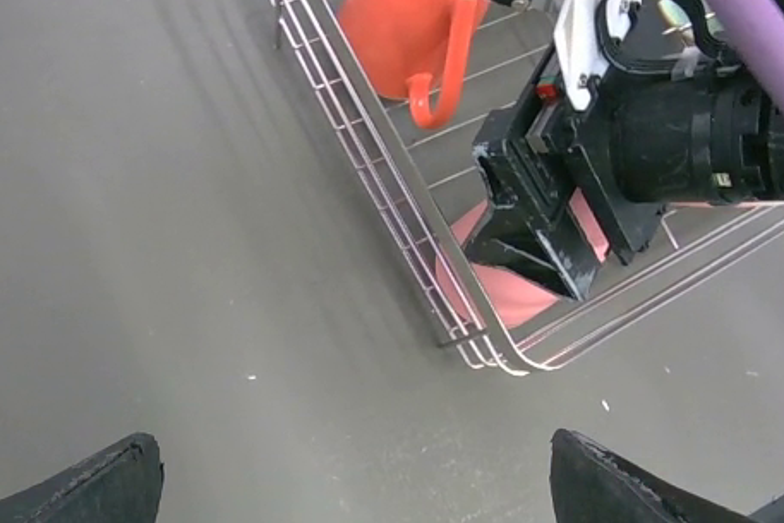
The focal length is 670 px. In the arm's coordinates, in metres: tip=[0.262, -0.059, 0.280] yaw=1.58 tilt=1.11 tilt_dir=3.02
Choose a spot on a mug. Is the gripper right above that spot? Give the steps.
Mug: pixel (410, 19)
Spot straight below the gripper: (247, 491)
Error right in the image ≈ 0.074 m
Error up in the image ≈ 0.257 m
Image right, in the arm's axes = (cos(yaw), sin(yaw)) = (cos(1.58), sin(1.58)) = (-0.009, 1.000)
Image up, in the arm's axes = (-sin(yaw), cos(yaw)) = (-1.000, -0.009)
Move = error right · image right + error up · image up = 0.074 · (-0.009, 1.000) + 0.257 · (-1.000, -0.009) = (-0.258, 0.072) m
New position = tip + move = (0.262, -0.059) + (-0.258, 0.072) = (0.004, 0.013) m
Length of the move = √((-0.258)² + 0.072²) = 0.268 m
Lined up (within 0.02 m)? 0.268 ≥ 0.02, so no
